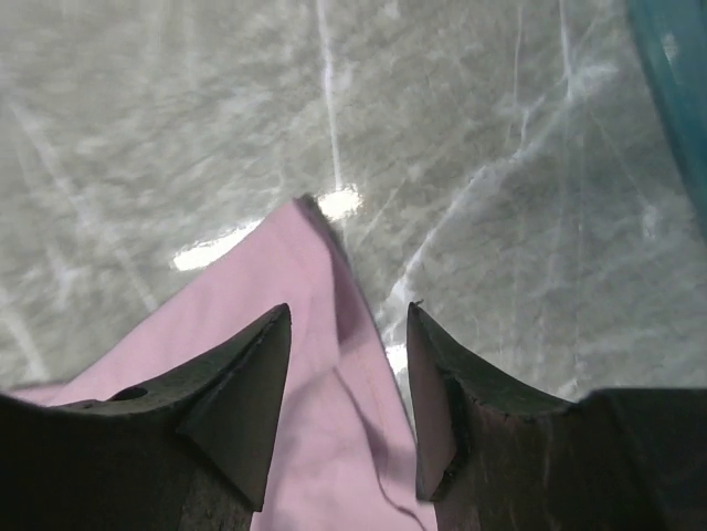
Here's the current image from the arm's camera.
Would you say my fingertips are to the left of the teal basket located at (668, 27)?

yep

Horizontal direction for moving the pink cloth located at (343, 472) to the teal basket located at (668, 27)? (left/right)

right

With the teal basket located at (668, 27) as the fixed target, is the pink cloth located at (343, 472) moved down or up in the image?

up

